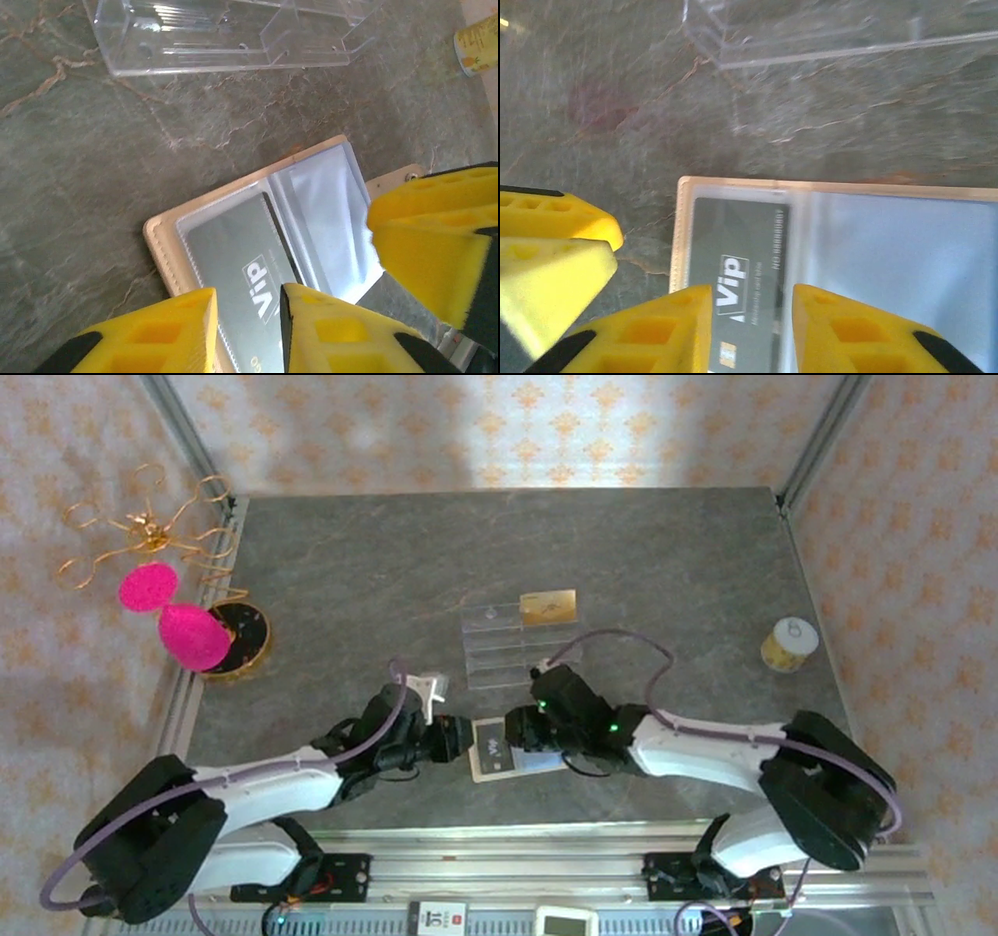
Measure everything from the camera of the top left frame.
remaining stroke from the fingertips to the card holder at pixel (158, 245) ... 33 millimetres.
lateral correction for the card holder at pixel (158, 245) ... Left.
